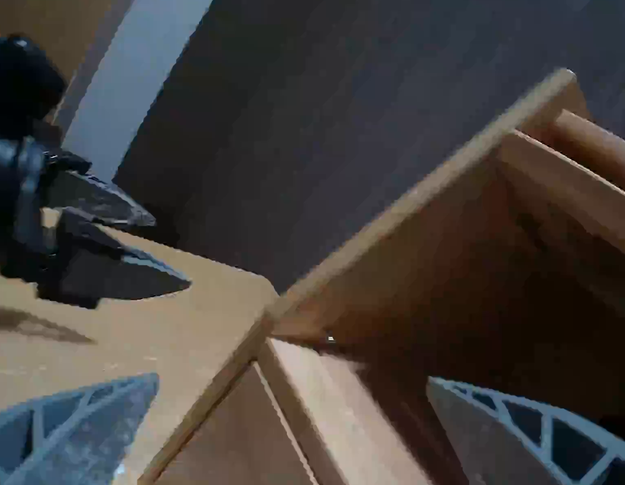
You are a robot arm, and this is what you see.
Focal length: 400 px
Prompt: Along the camera's depth axis, how much farther is the spot at [311, 171] than the spot at [252, 402]?
(A) 9651 millimeters
(B) 1334 millimeters
(C) 4990 millimeters
(D) 2580 millimeters
Response: (B)

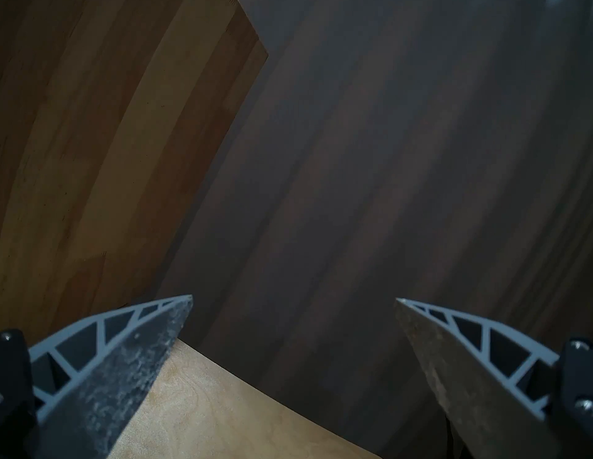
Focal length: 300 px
Prompt: Along the camera's depth axis, how much farther is the spot at [396, 205] than the spot at [82, 336]?
(A) 405 millimeters
(B) 211 millimeters
(C) 775 millimeters
(D) 1485 millimeters
Response: (C)

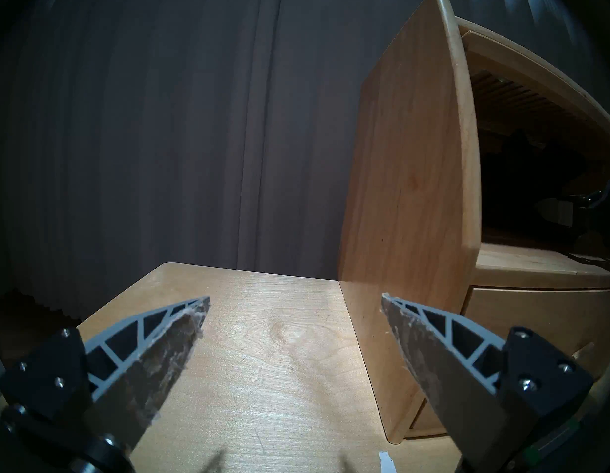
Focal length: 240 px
Prompt: Along the camera's depth axis, how much farther is the spot at [282, 159] than the spot at [216, 293]?
(A) 3145 millimeters
(B) 538 millimeters
(C) 969 millimeters
(D) 1746 millimeters
Response: (B)

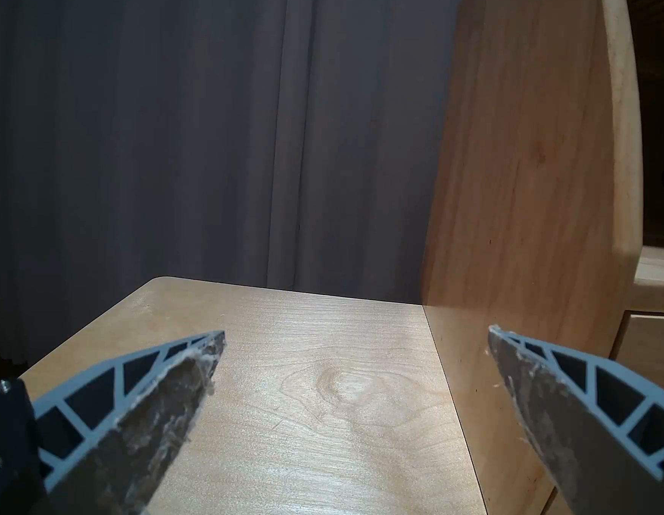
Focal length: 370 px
Prompt: Along the camera's depth axis, how much farther is the spot at [333, 74] than the spot at [74, 351]?
(A) 552 millimeters
(B) 355 millimeters
(C) 228 millimeters
Response: (A)

